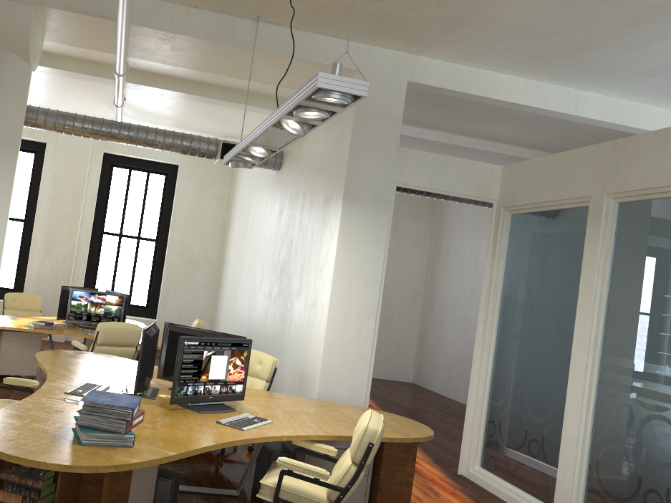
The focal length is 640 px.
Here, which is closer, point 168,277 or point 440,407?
point 440,407

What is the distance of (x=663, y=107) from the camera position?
8197 mm

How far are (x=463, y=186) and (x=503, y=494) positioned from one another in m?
3.17

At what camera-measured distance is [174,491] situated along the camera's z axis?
13.4 feet

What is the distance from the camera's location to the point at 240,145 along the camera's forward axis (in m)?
5.51

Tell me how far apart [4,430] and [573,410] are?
468cm

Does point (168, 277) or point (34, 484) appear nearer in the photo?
point (34, 484)

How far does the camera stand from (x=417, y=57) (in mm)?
7145

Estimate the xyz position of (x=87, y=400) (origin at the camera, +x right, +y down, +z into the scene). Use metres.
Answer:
(-1.40, 0.85, 3.42)

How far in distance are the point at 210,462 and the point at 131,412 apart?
270 cm

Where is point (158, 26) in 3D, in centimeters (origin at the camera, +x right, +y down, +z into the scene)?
(-176, -227, 617)

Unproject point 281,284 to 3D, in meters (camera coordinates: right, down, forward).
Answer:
(-0.73, 0.44, 8.56)

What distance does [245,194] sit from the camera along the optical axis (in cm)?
1175

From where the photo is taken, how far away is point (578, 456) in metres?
5.85

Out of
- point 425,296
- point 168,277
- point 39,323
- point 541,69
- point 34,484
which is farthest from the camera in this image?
point 425,296

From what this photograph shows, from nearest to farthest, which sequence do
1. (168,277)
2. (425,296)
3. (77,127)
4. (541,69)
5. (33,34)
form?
(33,34)
(541,69)
(77,127)
(168,277)
(425,296)

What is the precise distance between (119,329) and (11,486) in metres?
4.33

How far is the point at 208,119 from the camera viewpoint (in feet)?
35.7

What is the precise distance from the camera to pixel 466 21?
245 inches

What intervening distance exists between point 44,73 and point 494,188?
21.7 ft

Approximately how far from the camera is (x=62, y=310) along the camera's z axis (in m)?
8.76

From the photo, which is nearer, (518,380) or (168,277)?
(518,380)

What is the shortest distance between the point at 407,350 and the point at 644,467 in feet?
31.0
